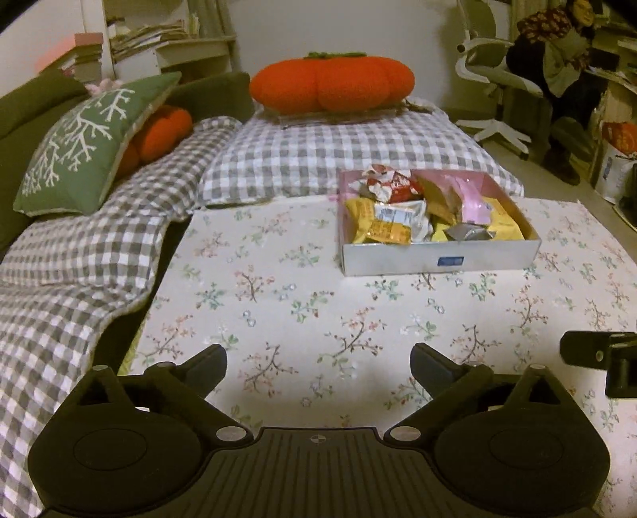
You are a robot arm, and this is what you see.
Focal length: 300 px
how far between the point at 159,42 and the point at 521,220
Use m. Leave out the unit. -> 1.404
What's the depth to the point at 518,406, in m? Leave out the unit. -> 0.061
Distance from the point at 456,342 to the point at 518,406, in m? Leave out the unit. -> 0.222
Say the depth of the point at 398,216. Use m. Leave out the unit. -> 0.324
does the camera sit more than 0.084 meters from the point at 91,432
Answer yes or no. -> no
